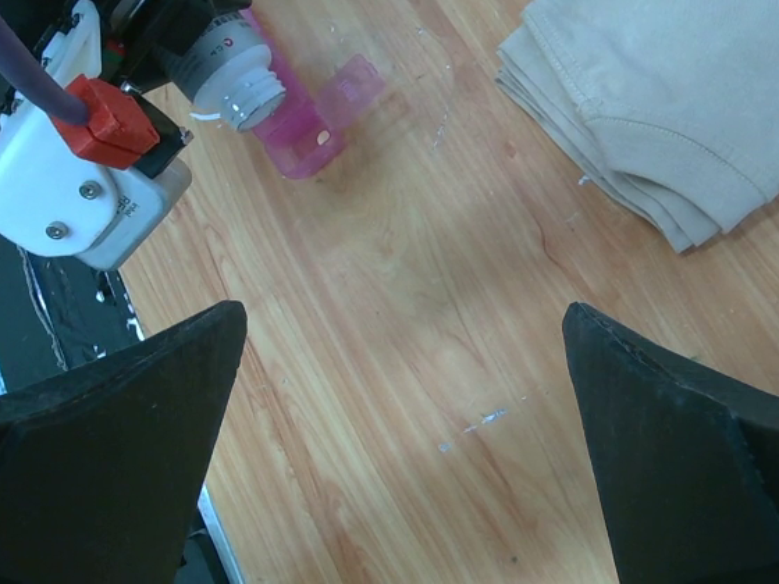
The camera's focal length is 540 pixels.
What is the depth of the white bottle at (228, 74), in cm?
27.3
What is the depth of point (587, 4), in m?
0.27
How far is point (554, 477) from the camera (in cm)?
27.3
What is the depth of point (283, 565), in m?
0.31
